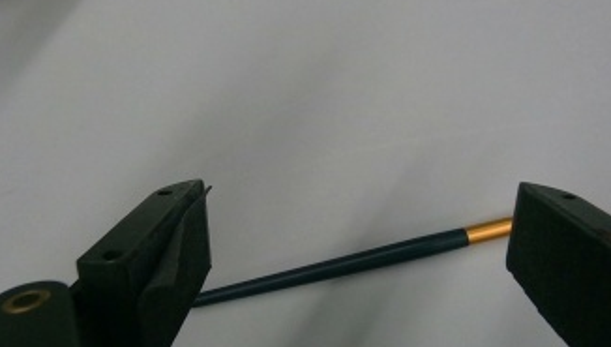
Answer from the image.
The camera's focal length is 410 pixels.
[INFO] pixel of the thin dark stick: 334,265
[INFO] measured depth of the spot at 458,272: 0.15 m
